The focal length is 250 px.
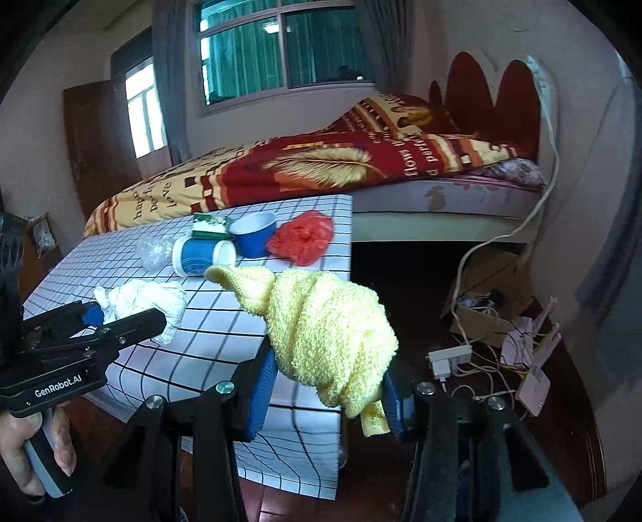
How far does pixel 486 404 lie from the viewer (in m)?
0.061

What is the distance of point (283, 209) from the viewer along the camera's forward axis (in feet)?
1.822

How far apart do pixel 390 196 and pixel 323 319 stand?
0.621 m

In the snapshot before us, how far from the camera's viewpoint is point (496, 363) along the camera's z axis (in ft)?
1.934

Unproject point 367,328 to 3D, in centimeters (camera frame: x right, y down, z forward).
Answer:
(1.6, 1.9, 8.9)

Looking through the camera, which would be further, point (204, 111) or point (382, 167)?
point (204, 111)

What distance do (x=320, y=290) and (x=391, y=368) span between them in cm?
4.1

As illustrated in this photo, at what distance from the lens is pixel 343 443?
42.4 centimetres

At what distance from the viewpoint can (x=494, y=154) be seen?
0.535 m

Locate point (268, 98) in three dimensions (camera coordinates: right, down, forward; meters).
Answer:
(-0.471, -1.511, 1.643)

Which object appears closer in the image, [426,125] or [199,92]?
[426,125]

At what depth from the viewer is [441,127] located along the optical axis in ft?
3.438

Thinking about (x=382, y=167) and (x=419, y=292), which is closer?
(x=382, y=167)

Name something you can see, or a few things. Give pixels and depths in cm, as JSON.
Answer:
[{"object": "power strip", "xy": [449, 359], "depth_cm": 59.9}, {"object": "twisted yellow cloth", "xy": [329, 325], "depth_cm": 8.9}]

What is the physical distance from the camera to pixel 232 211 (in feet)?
1.982

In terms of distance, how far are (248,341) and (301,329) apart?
0.572ft

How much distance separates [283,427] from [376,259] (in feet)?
3.283

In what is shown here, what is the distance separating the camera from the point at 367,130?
1.233m
